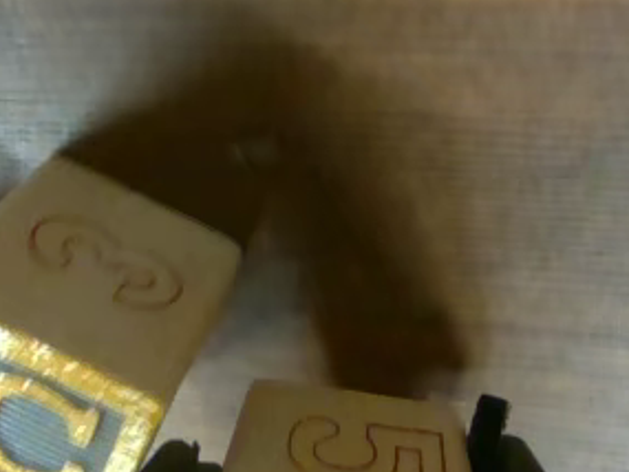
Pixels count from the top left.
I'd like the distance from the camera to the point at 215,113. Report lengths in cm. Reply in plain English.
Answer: In this image, the depth of the point at 215,113 is roughly 8.9 centimeters.
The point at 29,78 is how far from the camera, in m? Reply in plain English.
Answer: From where the picture was taken, the point at 29,78 is about 0.092 meters away.
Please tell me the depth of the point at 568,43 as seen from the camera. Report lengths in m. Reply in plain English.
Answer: The distance from the camera to the point at 568,43 is 0.077 meters.
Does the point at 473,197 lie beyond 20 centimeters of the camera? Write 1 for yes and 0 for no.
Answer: 0
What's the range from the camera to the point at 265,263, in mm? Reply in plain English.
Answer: The point at 265,263 is at a depth of 101 millimeters.
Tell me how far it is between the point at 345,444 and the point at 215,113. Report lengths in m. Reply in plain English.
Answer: The real-world distance between the point at 345,444 and the point at 215,113 is approximately 0.043 meters.
